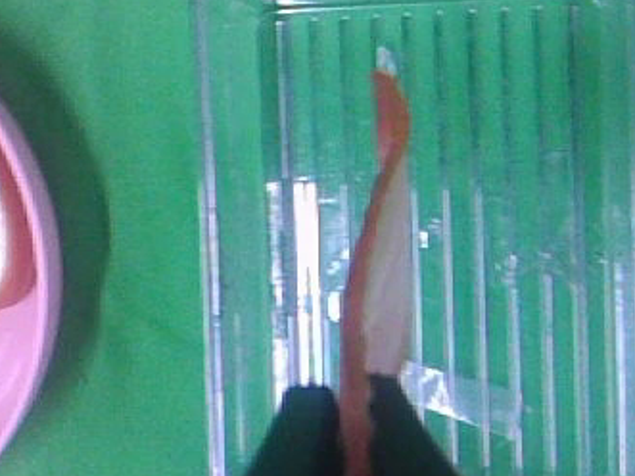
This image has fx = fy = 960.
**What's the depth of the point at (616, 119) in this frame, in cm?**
roughly 31.5cm

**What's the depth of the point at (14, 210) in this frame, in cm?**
roughly 34.5cm

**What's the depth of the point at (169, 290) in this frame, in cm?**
roughly 35.8cm

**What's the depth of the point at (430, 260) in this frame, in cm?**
roughly 33.4cm

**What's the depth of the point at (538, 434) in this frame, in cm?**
roughly 33.2cm

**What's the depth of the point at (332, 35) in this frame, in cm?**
roughly 33.4cm

